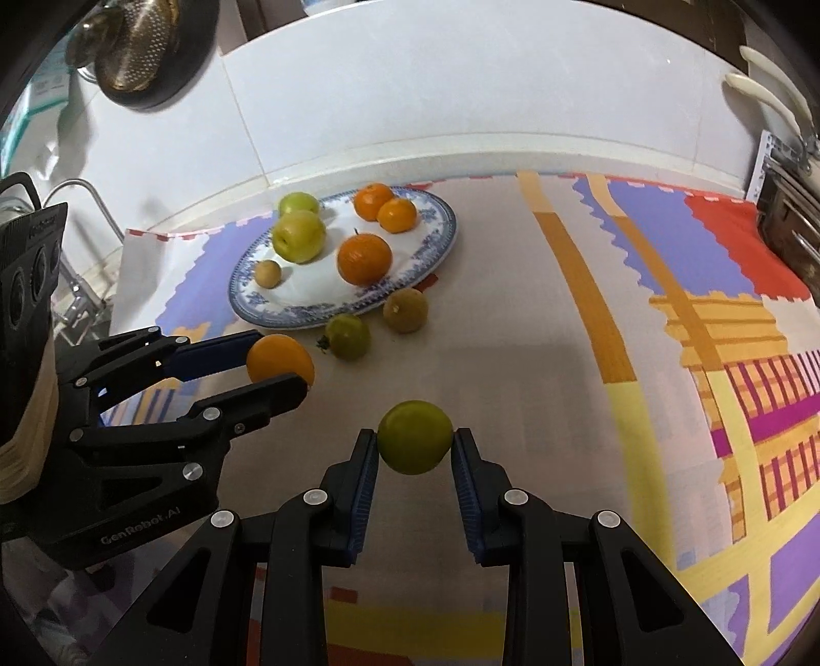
Can you confirm whether the brownish fruit at column 406, row 310 is wider than 6 centimetres?
a: Yes
b: No
-> b: No
Is the green fruit at column 349, row 336 skinnier than 4.9 centimetres?
a: Yes
b: No
-> a: Yes
